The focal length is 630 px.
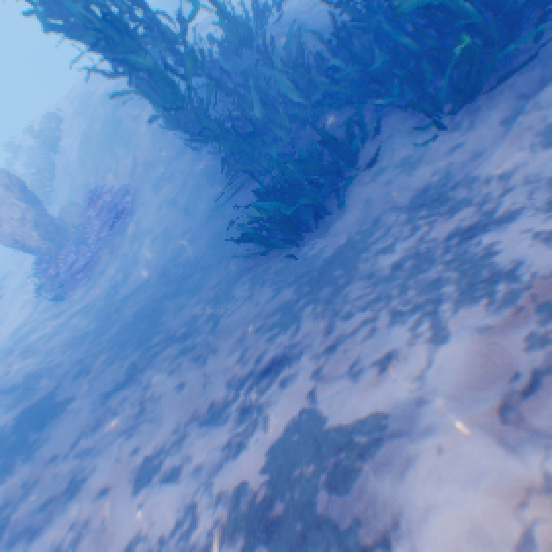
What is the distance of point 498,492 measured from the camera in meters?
3.09

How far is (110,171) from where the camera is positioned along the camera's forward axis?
14705mm

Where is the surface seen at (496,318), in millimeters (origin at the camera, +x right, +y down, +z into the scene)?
(1355, 241, 4036)

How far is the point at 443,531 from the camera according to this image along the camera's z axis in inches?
125

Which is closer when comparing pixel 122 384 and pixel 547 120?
pixel 547 120

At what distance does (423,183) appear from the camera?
6.60m

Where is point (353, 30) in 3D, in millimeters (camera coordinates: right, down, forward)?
(1075, -3488, 8662)

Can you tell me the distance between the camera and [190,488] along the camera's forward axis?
500cm

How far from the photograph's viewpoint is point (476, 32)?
6960 mm

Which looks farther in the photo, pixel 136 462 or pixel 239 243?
pixel 239 243

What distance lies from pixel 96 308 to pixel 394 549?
928 cm

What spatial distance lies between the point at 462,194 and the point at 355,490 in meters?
3.30

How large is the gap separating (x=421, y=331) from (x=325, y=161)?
14.8 ft

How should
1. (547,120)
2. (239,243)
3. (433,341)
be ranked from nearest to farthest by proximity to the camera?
(433,341) → (547,120) → (239,243)

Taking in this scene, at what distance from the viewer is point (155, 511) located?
5.14m

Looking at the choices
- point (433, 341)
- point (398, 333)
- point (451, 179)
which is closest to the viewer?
point (433, 341)

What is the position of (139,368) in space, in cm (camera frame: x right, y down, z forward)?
(-164, 108, 751)

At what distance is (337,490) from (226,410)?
1931 millimetres

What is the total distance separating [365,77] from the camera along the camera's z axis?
28.6 ft

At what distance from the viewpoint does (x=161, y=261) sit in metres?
10.9

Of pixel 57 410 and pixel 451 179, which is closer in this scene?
pixel 451 179

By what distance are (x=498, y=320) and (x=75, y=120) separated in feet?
63.7

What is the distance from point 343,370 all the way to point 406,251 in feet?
5.15
